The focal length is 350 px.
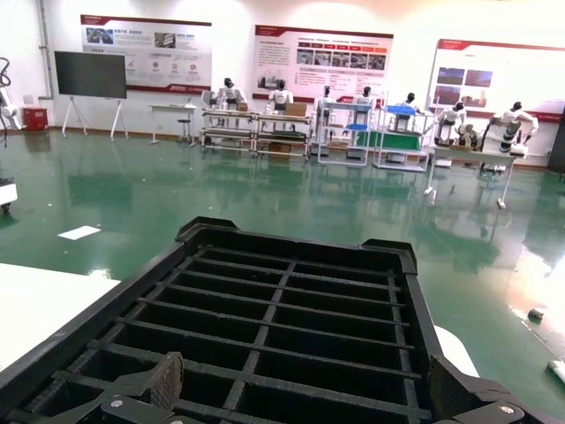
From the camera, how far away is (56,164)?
4717 millimetres

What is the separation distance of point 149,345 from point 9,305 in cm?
38.2

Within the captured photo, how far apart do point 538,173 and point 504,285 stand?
5239 mm

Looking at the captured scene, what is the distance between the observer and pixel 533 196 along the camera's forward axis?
5.072m

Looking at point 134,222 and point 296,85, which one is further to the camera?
point 296,85

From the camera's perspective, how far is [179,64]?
6.321 meters

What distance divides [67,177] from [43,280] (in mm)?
4180

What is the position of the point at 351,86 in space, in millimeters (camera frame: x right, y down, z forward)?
(1243, -2359, 6354)

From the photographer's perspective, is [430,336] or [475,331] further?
[475,331]

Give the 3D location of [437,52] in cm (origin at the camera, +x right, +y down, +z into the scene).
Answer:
(269.2, -284.2, 602.5)

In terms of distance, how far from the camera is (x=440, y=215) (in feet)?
13.025

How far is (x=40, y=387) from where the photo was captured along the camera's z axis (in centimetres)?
27.0

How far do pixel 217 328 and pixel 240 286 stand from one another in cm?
7.9

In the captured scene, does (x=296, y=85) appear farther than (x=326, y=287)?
Yes

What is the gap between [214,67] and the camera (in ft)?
20.712

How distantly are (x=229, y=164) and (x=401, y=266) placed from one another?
523.8 cm

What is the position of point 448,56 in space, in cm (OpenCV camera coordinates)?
(289.1, -276.1, 601.7)

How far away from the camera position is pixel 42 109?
648.2 cm

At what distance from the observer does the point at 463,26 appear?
19.283 ft

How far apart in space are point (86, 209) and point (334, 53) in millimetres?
4971

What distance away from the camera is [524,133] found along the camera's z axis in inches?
189.19

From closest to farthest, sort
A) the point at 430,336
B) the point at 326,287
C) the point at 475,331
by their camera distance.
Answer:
the point at 430,336
the point at 326,287
the point at 475,331

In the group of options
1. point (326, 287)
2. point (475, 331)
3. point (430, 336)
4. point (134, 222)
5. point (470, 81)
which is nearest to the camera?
point (430, 336)
